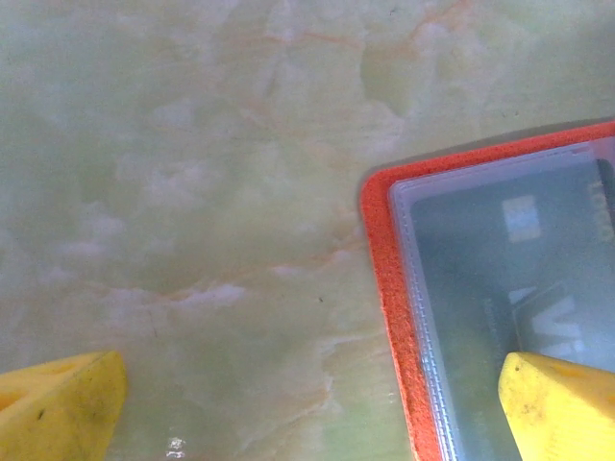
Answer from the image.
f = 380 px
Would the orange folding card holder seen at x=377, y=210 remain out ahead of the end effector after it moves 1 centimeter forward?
yes

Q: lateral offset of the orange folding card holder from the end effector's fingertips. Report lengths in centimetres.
1.7 centimeters right

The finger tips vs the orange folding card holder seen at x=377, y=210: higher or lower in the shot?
lower

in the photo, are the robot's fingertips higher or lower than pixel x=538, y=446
higher

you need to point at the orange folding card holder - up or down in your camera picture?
up

